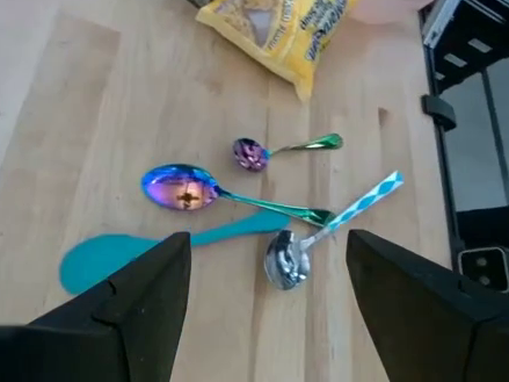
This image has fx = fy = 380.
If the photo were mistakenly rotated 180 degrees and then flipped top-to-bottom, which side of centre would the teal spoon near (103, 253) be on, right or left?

right

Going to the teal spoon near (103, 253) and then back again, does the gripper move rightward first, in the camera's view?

no

